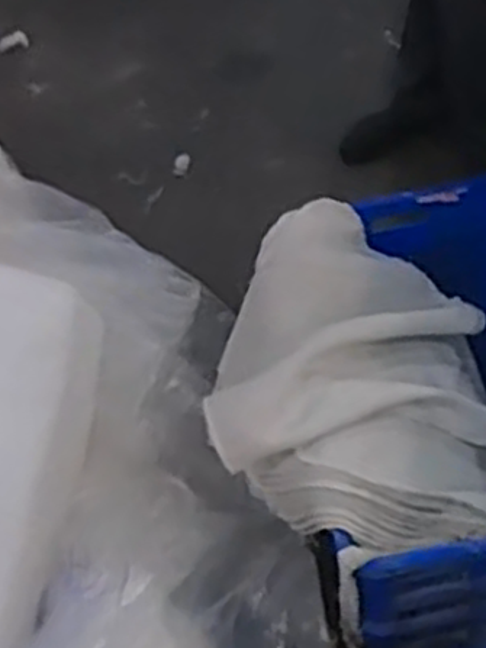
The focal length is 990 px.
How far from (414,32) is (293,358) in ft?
3.188

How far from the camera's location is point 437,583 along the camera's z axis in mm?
1177

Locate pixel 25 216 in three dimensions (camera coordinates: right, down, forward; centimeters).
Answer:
(-31.9, -15.7, 154.0)

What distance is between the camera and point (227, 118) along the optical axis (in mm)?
2263

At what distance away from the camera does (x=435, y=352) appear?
1.418 m

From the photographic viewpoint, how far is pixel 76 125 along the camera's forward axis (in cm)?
230.8

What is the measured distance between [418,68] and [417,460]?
1011mm

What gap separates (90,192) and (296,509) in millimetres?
1071

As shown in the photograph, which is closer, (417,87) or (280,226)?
(280,226)

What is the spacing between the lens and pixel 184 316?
4.717 ft

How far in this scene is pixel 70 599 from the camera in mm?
1093

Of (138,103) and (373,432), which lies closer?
(373,432)

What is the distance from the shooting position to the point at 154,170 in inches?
85.24

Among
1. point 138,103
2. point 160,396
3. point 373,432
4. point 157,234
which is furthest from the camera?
point 138,103

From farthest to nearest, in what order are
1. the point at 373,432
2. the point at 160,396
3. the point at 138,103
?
the point at 138,103 > the point at 160,396 > the point at 373,432

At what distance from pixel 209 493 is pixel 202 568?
0.148 metres

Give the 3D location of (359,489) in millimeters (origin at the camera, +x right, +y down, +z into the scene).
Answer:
(139, 199, 1171)

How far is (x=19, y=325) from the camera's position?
1306mm

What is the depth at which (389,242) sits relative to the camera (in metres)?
1.517

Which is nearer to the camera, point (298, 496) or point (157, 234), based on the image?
point (298, 496)

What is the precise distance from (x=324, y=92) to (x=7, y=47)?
0.795 metres

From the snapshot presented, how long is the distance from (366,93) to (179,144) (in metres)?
0.424

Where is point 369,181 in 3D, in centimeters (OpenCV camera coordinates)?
(26.0, -29.1, 203.6)
